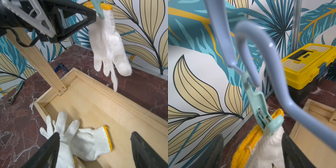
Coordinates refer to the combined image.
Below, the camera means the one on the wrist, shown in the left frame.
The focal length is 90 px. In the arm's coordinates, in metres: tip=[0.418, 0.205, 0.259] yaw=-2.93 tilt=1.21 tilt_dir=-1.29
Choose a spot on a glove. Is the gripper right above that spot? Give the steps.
Glove: pixel (90, 143)
Where the gripper would land: (109, 161)
Error right in the image ~ -0.054 m
Error up in the image ~ 0.039 m
Image right, in the arm's axes = (cos(yaw), sin(yaw)) = (cos(-2.93), sin(-2.93)) = (-0.978, -0.210)
Image up, in the arm's axes = (-sin(yaw), cos(yaw)) = (0.210, -0.978)
Move = error right * image right + error up * image up = -0.054 * (-0.978, -0.210) + 0.039 * (0.210, -0.978) = (0.061, -0.027) m
Goal = tip + move = (0.418, 0.205) + (0.061, -0.027) = (0.479, 0.178) m
Length of the move = sqrt(0.061**2 + (-0.027)**2) = 0.067 m
Lined up (within 0.02 m)? 0.067 >= 0.02, so no
